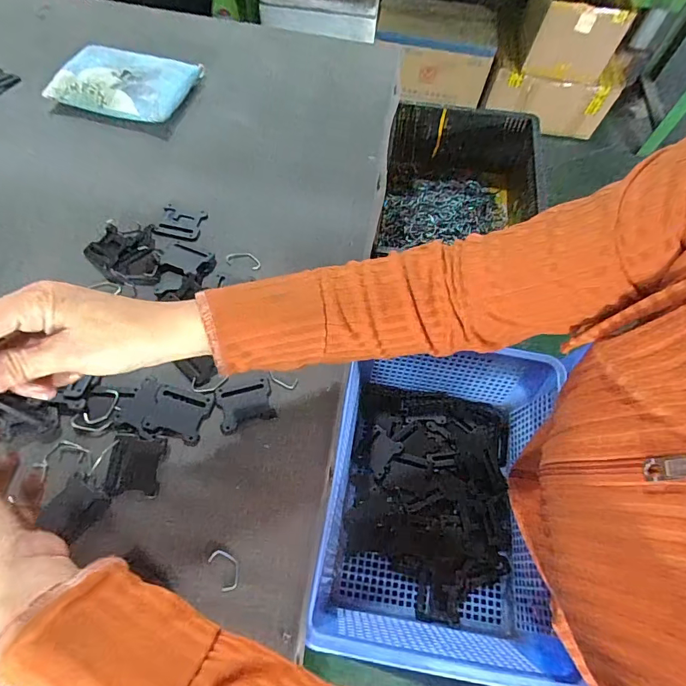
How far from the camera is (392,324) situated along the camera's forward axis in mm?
315

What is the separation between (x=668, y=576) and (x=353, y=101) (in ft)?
2.147

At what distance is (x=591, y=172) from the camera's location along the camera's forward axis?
1786 mm

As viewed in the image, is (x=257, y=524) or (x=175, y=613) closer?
(x=175, y=613)

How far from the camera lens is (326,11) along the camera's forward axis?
4.700 ft

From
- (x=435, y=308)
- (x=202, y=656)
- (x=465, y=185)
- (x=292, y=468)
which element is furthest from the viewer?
(x=465, y=185)

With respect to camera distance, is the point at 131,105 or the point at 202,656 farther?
the point at 131,105

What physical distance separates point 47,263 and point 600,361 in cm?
51.9

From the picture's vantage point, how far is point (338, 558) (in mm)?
442

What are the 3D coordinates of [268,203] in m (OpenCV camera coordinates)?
(-0.097, -0.180, 0.548)

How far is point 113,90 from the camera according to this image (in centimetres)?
54.1

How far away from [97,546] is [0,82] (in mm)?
620

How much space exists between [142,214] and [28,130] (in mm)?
210

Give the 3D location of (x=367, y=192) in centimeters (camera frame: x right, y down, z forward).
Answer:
(3.2, -19.7, 55.8)

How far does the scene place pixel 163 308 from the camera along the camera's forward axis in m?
0.272

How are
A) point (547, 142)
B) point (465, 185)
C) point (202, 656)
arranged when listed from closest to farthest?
point (202, 656) < point (465, 185) < point (547, 142)

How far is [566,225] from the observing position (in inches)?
9.87

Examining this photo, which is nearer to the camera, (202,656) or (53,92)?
(202,656)

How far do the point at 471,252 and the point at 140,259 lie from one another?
334 millimetres

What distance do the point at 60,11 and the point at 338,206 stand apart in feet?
1.920

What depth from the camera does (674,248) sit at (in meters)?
0.207

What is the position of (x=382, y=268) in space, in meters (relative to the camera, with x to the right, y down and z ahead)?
(0.029, -0.055, 0.312)

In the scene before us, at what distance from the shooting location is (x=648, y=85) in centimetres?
185.9
